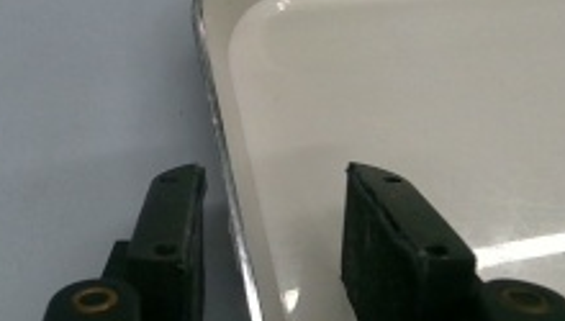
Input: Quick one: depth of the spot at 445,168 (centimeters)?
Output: about 13.3 cm
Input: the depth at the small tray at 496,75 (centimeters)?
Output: about 14.6 cm
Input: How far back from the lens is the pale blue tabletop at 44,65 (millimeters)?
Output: about 127 mm
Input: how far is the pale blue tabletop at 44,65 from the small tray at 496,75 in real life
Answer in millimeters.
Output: about 111 mm
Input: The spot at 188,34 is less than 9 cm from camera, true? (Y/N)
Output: N
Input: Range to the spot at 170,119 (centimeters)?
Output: about 12.6 cm
